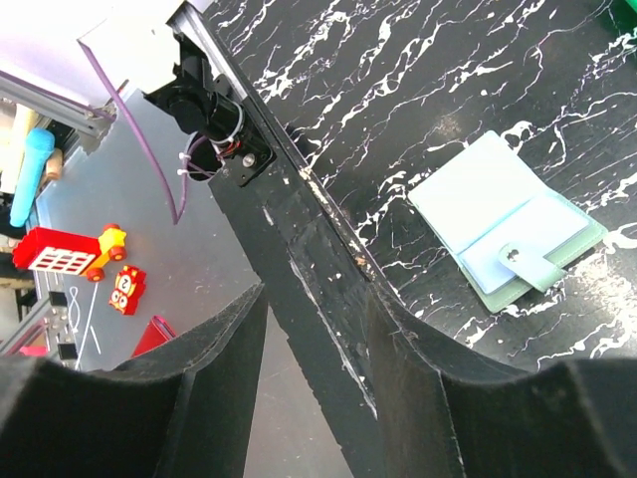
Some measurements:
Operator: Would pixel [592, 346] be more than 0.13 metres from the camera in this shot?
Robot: Yes.
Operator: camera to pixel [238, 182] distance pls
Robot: Its depth is about 54.3 centimetres.
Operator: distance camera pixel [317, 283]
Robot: That's 45.5 centimetres.
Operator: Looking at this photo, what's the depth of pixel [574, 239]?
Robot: Approximately 29.5 centimetres.
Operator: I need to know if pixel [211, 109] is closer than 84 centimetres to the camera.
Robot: Yes.
